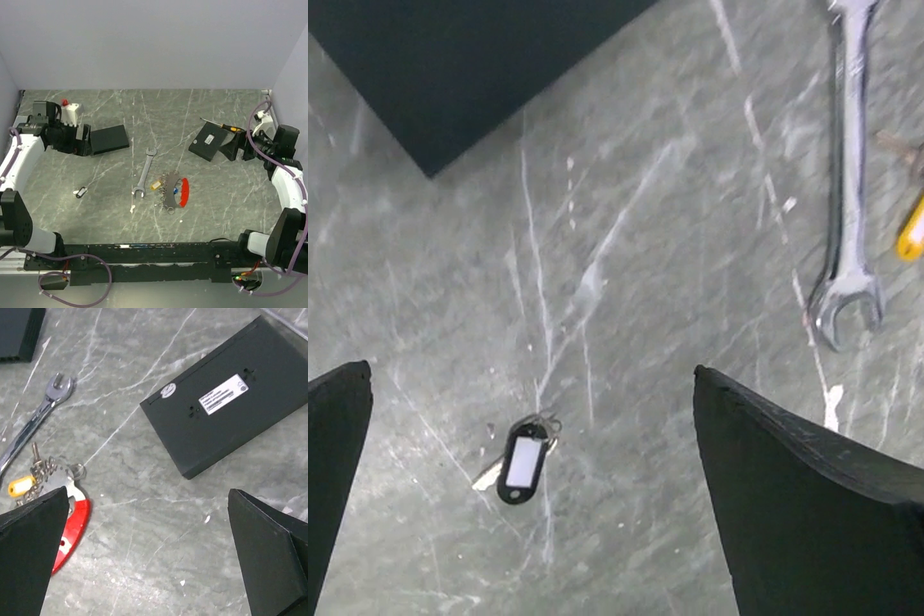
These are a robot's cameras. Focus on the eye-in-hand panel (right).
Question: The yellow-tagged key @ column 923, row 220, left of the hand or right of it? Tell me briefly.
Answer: Confirmed: right.

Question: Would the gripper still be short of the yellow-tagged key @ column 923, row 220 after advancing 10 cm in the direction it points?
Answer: yes

